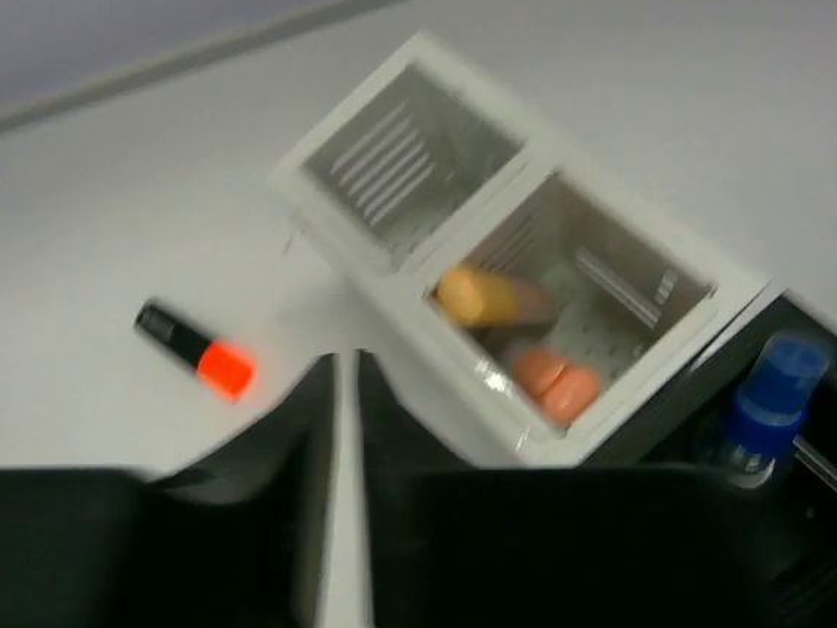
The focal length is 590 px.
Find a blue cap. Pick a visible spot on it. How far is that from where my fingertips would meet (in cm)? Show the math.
Where the fingertips would meet: pixel (346, 366), depth ≈ 14.9 cm
Blue cap: pixel (769, 404), depth ≈ 18.9 cm
Ahead = object depth - fingertip depth = 18.9 - 14.9 = 4.0 cm
Right of the fingertips ≈ 13.7 cm
Down from the fingertips ≈ 1.8 cm
Distance = sqrt(ahead^2 + right^2 + down^2) = sqrt(4.0^2 + 13.7^2 + 1.8^2) = 14.4 cm
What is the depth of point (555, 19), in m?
0.415
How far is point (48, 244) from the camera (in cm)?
48.7
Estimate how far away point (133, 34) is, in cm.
52.2
